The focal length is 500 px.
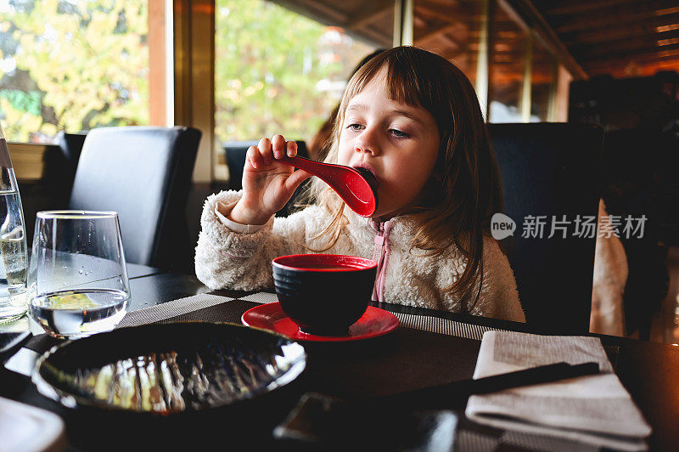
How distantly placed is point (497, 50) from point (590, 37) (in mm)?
2771

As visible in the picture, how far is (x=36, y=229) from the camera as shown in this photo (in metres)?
0.49

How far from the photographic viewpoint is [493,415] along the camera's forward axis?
357mm

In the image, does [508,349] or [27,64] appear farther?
[27,64]

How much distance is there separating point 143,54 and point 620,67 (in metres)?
9.60

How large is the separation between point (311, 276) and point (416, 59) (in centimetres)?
68

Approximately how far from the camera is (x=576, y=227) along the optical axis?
1.10m

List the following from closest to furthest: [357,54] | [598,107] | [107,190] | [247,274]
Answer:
[247,274]
[107,190]
[598,107]
[357,54]

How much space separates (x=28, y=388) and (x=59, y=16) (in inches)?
82.1

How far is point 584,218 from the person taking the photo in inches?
43.1

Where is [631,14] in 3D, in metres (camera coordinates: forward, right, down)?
(6.47, 3.77, -2.73)

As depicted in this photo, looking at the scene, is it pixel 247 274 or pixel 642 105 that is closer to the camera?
pixel 247 274

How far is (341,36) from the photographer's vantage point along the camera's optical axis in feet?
12.1

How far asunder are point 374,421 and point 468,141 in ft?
2.73

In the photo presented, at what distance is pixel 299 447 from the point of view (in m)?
0.31

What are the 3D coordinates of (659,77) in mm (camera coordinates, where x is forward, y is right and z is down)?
(2270, 1445, -670)

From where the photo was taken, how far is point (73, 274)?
1.69 feet

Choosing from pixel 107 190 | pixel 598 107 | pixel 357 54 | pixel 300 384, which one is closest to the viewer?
pixel 300 384

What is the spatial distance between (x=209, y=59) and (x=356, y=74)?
1639 mm

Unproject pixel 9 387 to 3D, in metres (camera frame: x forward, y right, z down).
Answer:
(0.41, -0.27, 0.13)

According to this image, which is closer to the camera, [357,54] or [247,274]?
[247,274]

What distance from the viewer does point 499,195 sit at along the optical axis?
1.15m

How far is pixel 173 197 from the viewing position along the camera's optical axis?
128cm
